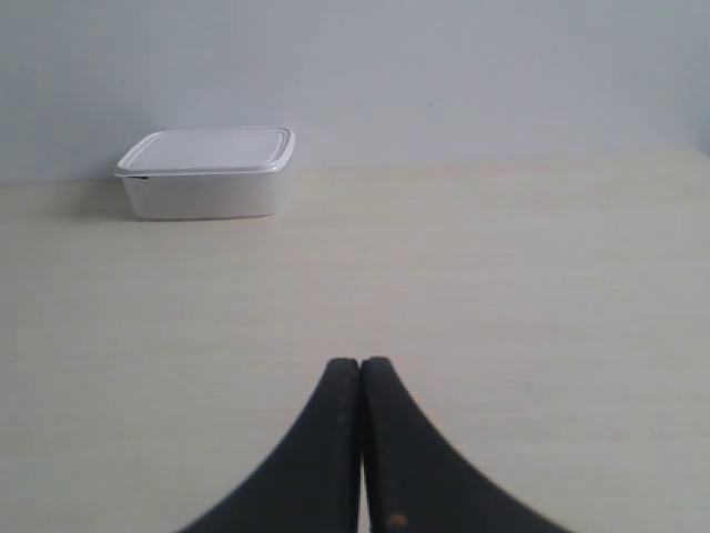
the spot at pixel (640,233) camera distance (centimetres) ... 55.0
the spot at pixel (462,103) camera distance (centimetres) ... 68.2
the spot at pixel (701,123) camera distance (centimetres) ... 69.7
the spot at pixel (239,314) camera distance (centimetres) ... 46.5
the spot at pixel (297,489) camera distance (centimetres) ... 7.0
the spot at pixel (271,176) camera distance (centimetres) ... 59.3
